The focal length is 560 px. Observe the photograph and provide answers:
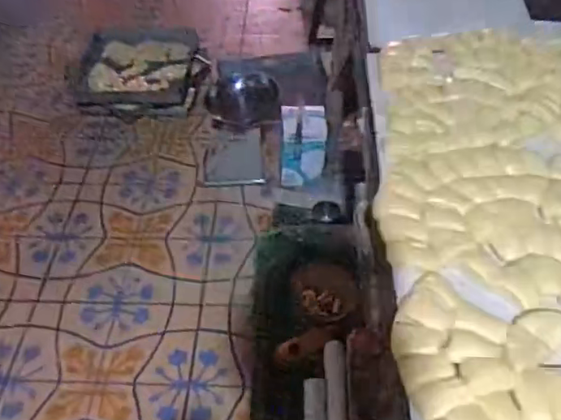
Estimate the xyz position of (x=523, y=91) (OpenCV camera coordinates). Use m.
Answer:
(0.330, -0.162, 0.775)

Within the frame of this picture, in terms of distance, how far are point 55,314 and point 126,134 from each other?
813 millimetres

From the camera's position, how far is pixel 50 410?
145.1 centimetres

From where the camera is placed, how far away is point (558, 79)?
2.585 feet

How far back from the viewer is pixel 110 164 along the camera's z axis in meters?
1.985

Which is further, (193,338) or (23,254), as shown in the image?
(23,254)

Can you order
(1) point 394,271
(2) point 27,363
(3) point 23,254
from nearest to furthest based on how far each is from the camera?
(1) point 394,271, (2) point 27,363, (3) point 23,254

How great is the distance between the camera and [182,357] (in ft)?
5.016

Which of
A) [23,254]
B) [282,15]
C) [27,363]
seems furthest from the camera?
[282,15]

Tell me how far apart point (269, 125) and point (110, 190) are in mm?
571

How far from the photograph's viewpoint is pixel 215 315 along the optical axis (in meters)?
1.617

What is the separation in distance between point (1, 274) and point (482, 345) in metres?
1.598

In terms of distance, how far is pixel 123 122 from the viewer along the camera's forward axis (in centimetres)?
223.4

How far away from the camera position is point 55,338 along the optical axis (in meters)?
1.593

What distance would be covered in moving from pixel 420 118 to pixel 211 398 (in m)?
1.017

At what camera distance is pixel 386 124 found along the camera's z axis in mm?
728

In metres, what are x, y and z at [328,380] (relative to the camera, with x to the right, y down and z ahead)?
(0.057, 0.203, 0.674)

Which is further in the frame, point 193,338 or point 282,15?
point 282,15

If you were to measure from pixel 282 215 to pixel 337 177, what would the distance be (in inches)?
7.74

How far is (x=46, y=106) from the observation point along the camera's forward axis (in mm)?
2171

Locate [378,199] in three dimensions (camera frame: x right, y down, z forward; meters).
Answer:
(0.112, -0.013, 0.649)

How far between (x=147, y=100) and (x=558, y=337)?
2003 millimetres

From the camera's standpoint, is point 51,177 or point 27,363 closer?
point 27,363
